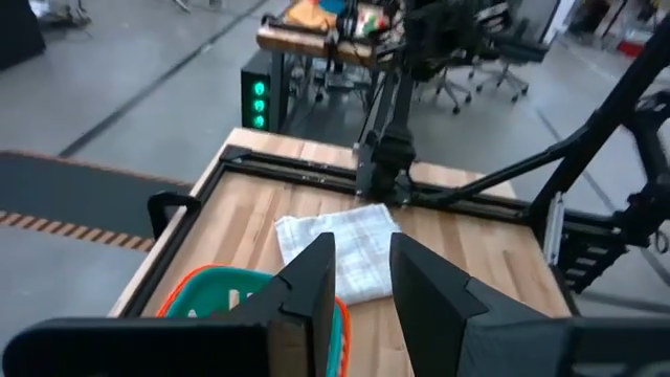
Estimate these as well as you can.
Relative to the gripper, where exactly is the basket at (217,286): left/right, above/below, ahead/behind? A rough figure will do.

Left by 7 inches, down by 9 inches and forward by 12 inches.

